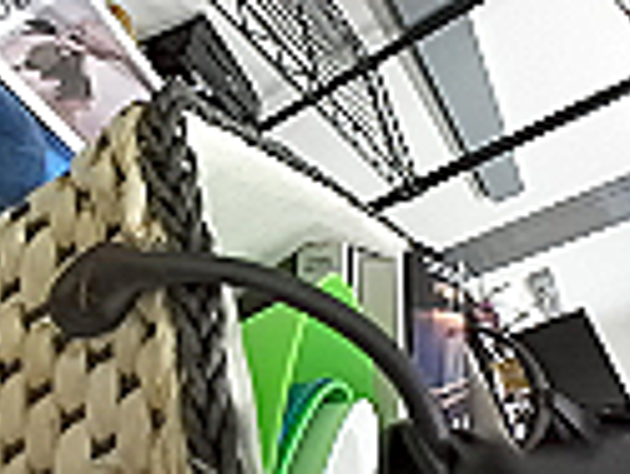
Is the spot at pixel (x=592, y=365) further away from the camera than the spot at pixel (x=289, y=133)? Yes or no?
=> Yes
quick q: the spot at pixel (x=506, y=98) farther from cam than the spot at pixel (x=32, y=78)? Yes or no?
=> Yes
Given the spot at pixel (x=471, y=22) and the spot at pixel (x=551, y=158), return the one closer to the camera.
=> The spot at pixel (x=471, y=22)
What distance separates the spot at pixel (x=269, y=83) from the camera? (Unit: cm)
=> About 107.8 cm
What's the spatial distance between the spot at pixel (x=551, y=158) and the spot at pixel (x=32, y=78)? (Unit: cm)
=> About 146.2 cm
